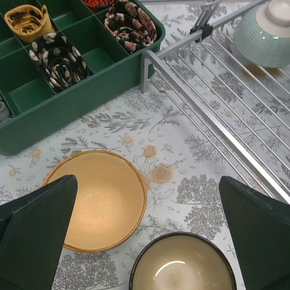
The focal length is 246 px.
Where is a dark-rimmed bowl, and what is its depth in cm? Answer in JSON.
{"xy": [181, 275], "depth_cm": 30.6}
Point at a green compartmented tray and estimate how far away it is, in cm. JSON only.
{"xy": [80, 112], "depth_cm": 37.1}
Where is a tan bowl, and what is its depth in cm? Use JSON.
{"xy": [102, 200], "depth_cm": 26.9}
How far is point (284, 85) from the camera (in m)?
0.42
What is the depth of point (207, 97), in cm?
41.0
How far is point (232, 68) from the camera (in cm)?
43.4
